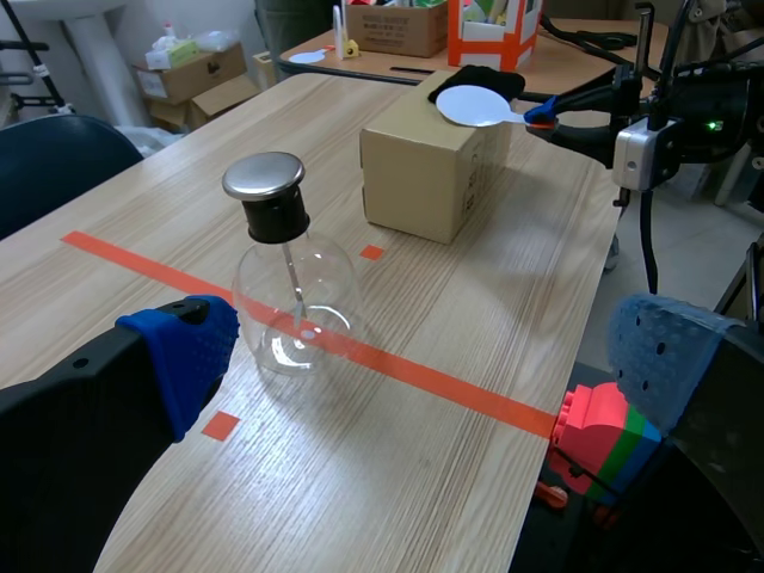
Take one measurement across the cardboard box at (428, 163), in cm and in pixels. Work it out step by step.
Physical size ≈ 13.3 cm
Edges: (376, 117), (475, 204)
Size in pixels = sqrt((475 - 376)^2 + (204 - 117)^2) = 132 px
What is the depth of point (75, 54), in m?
2.08
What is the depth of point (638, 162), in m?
0.33
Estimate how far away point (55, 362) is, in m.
0.38
